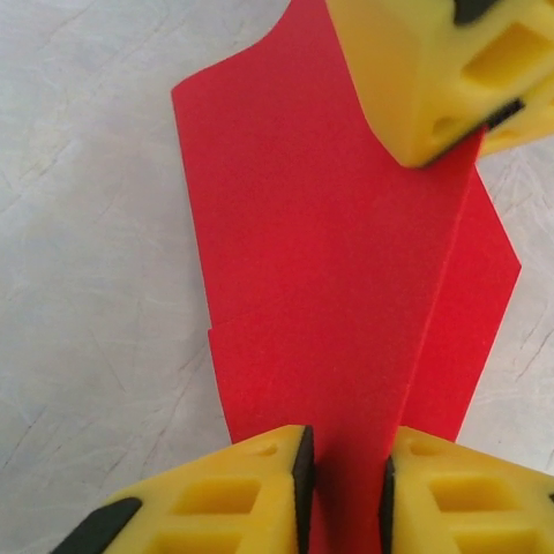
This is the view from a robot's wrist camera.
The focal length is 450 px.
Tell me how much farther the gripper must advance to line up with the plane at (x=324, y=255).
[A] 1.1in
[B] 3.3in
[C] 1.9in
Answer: [C]
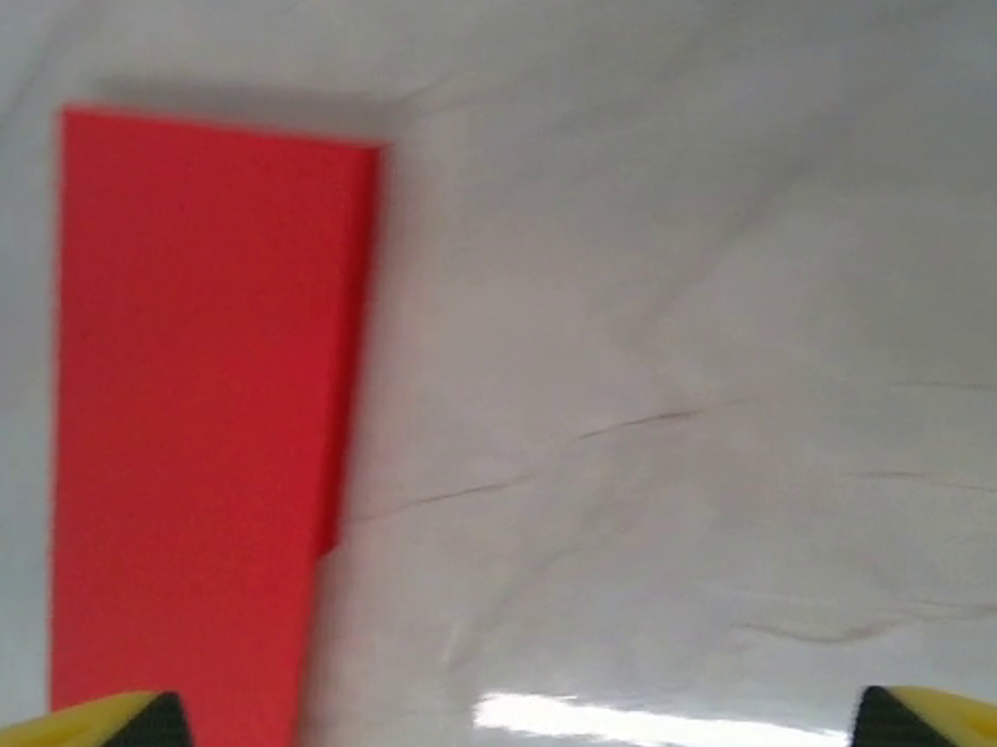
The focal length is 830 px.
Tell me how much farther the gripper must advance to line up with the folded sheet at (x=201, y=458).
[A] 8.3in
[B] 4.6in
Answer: [B]
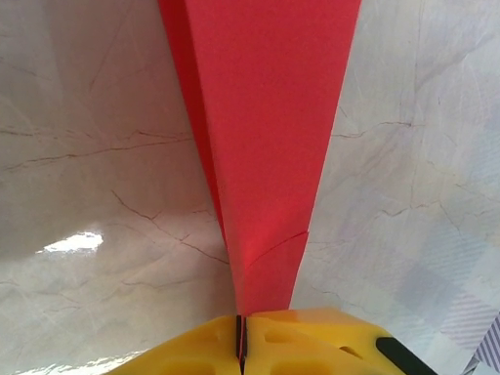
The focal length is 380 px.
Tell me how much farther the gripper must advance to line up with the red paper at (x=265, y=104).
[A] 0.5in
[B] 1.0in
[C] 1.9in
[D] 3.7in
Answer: [C]
